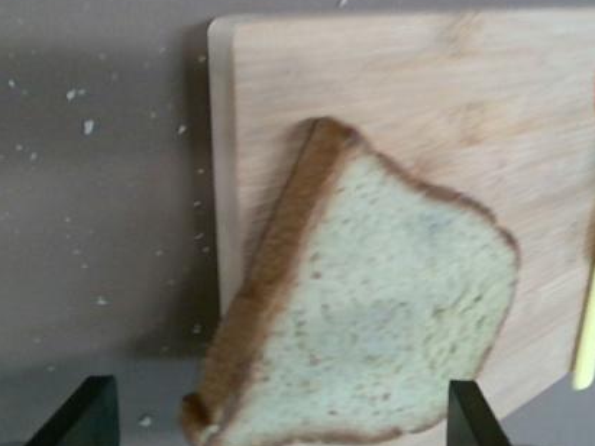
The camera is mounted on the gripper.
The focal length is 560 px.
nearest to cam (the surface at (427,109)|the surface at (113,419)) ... The surface at (113,419).
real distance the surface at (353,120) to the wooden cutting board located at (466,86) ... 6 cm.
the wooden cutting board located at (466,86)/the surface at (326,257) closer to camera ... The surface at (326,257).
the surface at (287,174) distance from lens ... 19 cm.
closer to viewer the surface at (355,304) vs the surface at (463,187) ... The surface at (355,304).
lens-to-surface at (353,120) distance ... 19 cm.
